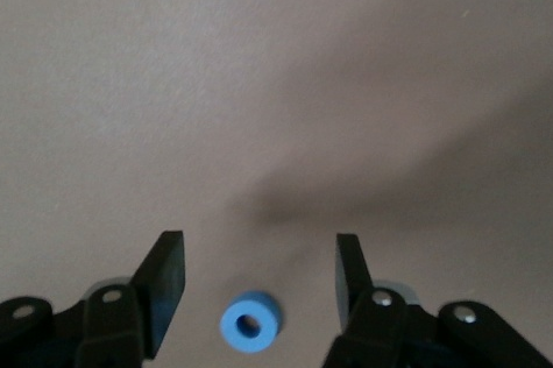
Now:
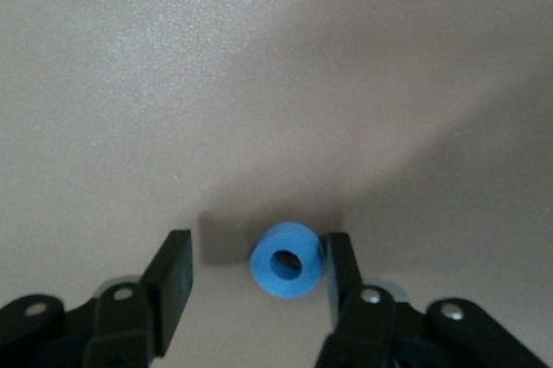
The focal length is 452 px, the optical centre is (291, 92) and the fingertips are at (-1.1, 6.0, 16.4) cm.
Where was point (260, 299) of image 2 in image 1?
[226, 352]
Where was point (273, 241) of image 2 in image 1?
[239, 307]
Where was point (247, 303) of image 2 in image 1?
[216, 354]
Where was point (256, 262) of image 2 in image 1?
[225, 323]
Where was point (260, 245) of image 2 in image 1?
[229, 309]
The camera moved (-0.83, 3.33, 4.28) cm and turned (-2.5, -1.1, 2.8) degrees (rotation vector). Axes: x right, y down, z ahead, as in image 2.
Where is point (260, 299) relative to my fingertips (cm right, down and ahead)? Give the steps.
Same point in image 1: (226, 352)
Lens distortion: small
Without the rotation = (226, 352) rotated by (2.5, 1.1, -2.8) degrees = (248, 328)
Disparity in y = 328 - 299 = 29 px
Pixels from centre = 328 - 92 = 236 px
Depth = (focal length * move down - pixels from centre * move ahead) / disparity = (452 * 3.33 - 236 * 4.28) / 29 = (1505.16 - 1010.08) / 29 = 495.08 / 29 = 17.1 cm
Right of the camera = (x - centre x) * depth / focal length = (260 - 291) * 17.1 / 452 = -1.2 cm
Down from the camera = (y - centre y) * depth / focal length = (299 - 92) * 17.1 / 452 = 7.8 cm
Offset = (right, down, depth) - fingertips = (-1.2, 7.8, 17.1) - (-1.1, 6.0, 16.4) = (-0.1, 1.8, 0.7) cm
Would the fingertips close on that exact spot? no
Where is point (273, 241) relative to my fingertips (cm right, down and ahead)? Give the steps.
Same point in image 1: (239, 307)
Lens distortion: small
Without the rotation = (239, 307) rotated by (2.5, 1.1, -2.8) degrees = (259, 285)
Disparity in y = 285 - 241 = 44 px
Pixels from centre = 285 - 92 = 193 px
Depth = (focal length * move down - pixels from centre * move ahead) / disparity = (452 * 3.33 - 193 * 4.28) / 44 = (1505.16 - 826.04) / 44 = 679.12 / 44 = 15.4 cm
Right of the camera = (x - centre x) * depth / focal length = (273 - 291) * 15.4 / 452 = -0.6 cm
Down from the camera = (y - centre y) * depth / focal length = (241 - 92) * 15.4 / 452 = 5.1 cm
Offset = (right, down, depth) - fingertips = (-0.6, 5.1, 15.4) - (-1.1, 6.0, 16.4) = (0.5, -0.9, -1.0) cm
Would the fingertips close on that exact spot? yes
